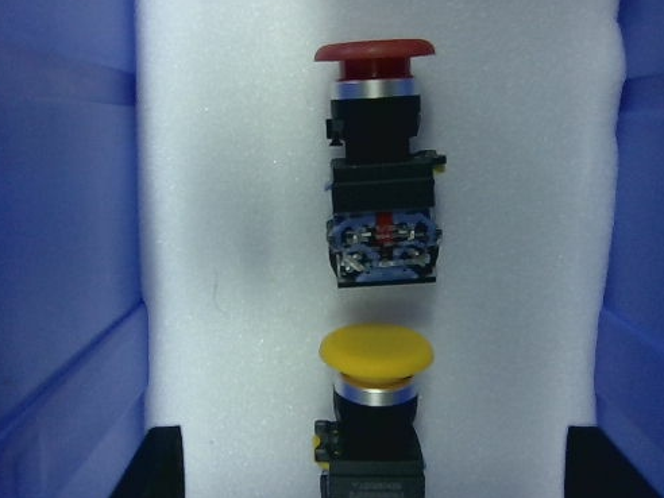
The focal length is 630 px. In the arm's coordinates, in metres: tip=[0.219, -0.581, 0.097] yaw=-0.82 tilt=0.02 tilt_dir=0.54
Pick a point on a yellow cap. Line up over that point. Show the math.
Yellow cap: pixel (377, 354)
Going straight down, the gripper lands at: (370, 379)
Gap right in the picture ~ 0.003 m
Gap up in the picture ~ 0.007 m
Picture right, in the arm's axes = (cos(yaw), sin(yaw)) = (cos(-0.82), sin(-0.82)) = (0.682, -0.731)
Picture up, in the arm's axes = (-sin(yaw), cos(yaw)) = (0.731, 0.682)
Move = gap right * picture right + gap up * picture up = 0.003 * (0.682, -0.731) + 0.007 * (0.731, 0.682) = (0.007, 0.003) m
New position = tip + move = (0.219, -0.581) + (0.007, 0.003) = (0.226, -0.578) m
Length of the move = sqrt(0.007**2 + 0.003**2) = 0.008 m
Already lined up (within 0.02 m)? 0.008 < 0.02, so yes
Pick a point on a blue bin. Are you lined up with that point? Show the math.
Blue bin: pixel (26, 320)
Going straight down, the gripper lands at: (370, 379)
Gap right in the picture ~ -0.085 m
Gap up in the picture ~ 0.035 m
Picture right, in the arm's axes = (cos(yaw), sin(yaw)) = (cos(-0.82), sin(-0.82)) = (0.682, -0.731)
Picture up, in the arm's axes = (-sin(yaw), cos(yaw)) = (0.731, 0.682)
Move = gap right * picture right + gap up * picture up = -0.085 * (0.682, -0.731) + 0.035 * (0.731, 0.682) = (-0.032, 0.086) m
New position = tip + move = (0.219, -0.581) + (-0.032, 0.086) = (0.187, -0.495) m
Length of the move = sqrt((-0.032)**2 + 0.086**2) = 0.092 m
Lined up (within 0.02 m)? 0.092 >= 0.02, so no
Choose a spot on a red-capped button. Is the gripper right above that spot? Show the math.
Red-capped button: pixel (365, 60)
Going straight down, the gripper lands at: (370, 379)
Gap right in the picture ~ 0.000 m
Gap up in the picture ~ 0.101 m
Picture right, in the arm's axes = (cos(yaw), sin(yaw)) = (cos(-0.82), sin(-0.82)) = (0.682, -0.731)
Picture up, in the arm's axes = (-sin(yaw), cos(yaw)) = (0.731, 0.682)
Move = gap right * picture right + gap up * picture up = 0.000 * (0.682, -0.731) + 0.101 * (0.731, 0.682) = (0.074, 0.069) m
New position = tip + move = (0.219, -0.581) + (0.074, 0.069) = (0.293, -0.512) m
Length of the move = sqrt(0.074**2 + 0.069**2) = 0.101 m
Lined up (within 0.02 m)? 0.101 >= 0.02, so no
